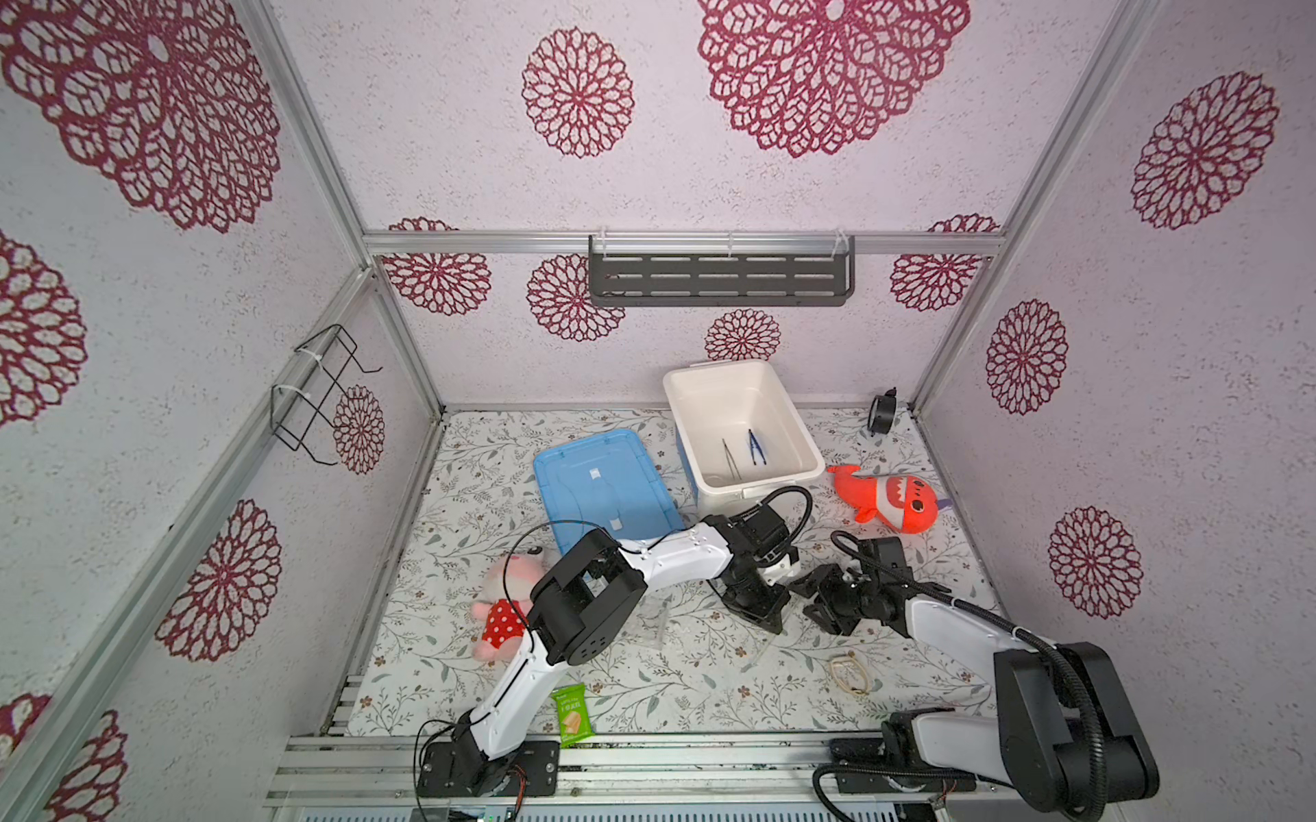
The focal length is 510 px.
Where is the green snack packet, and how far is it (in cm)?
(575, 720), 78.6 cm
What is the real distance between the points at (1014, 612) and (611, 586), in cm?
85.8
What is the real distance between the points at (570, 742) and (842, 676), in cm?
45.0
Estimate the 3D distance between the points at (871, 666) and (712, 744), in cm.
29.7
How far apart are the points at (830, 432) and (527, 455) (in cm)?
70.3
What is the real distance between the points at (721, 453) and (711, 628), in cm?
40.0
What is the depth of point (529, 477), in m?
1.102
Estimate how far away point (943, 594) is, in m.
0.647
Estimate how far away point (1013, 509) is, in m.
0.976
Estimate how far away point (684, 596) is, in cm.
93.2
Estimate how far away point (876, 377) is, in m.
1.232
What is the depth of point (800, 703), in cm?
81.9
